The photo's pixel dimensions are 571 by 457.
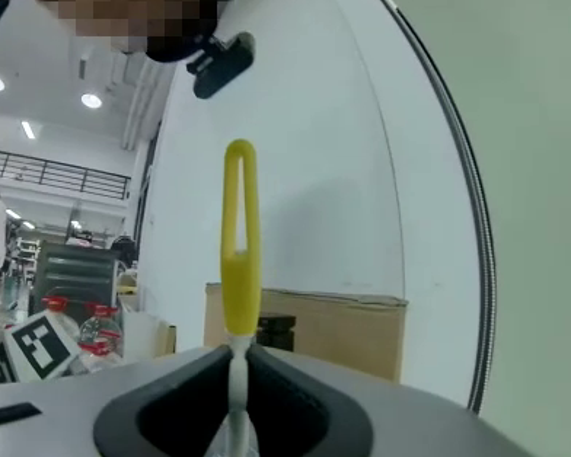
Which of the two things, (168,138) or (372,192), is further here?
(168,138)

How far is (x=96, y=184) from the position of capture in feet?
16.461

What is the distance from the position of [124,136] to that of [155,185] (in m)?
5.351

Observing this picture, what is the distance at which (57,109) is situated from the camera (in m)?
3.831

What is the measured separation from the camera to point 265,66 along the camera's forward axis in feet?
2.332

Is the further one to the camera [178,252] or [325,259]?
[178,252]

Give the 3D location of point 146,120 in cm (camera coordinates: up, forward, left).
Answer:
(287.7, 461.8, 345.3)

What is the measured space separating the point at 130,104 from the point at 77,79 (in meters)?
1.550

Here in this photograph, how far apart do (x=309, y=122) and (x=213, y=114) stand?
0.731m

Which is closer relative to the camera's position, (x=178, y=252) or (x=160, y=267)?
(x=178, y=252)

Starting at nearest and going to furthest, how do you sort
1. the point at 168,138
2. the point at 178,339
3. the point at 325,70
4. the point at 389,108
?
the point at 389,108
the point at 325,70
the point at 178,339
the point at 168,138

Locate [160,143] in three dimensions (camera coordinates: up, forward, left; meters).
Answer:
(0.992, 2.141, 1.370)

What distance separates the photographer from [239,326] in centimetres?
9.6

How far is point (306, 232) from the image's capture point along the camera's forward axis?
0.458 meters

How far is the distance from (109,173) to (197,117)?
628.1 centimetres

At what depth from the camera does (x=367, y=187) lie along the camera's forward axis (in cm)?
37.6

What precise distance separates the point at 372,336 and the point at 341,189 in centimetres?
25.8

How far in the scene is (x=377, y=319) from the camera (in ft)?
0.940

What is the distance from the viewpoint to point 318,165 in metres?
0.468

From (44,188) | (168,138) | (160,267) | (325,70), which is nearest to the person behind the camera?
(325,70)

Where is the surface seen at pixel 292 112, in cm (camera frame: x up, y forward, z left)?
(31.0, 55.9, -2.5)

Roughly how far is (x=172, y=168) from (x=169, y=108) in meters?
1.298

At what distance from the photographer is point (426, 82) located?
29.0 centimetres
